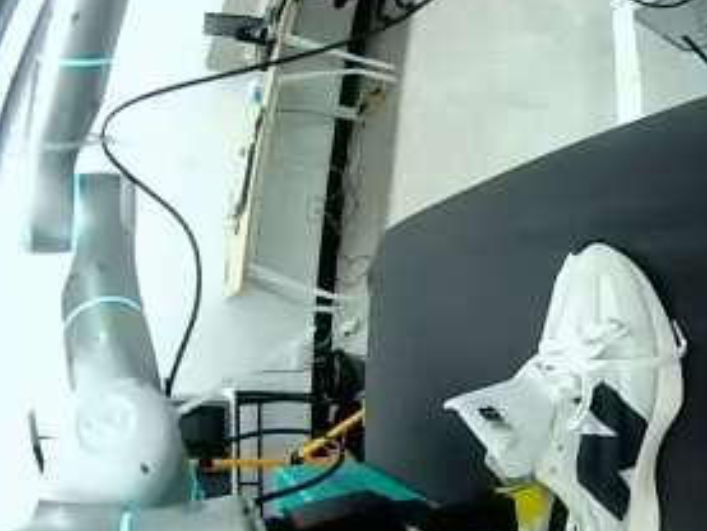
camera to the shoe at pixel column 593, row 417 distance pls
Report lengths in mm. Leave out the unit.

334

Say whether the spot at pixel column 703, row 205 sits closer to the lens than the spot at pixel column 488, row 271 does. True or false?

True

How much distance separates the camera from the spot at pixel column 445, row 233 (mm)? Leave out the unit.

721

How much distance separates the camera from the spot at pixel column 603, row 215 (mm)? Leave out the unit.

443

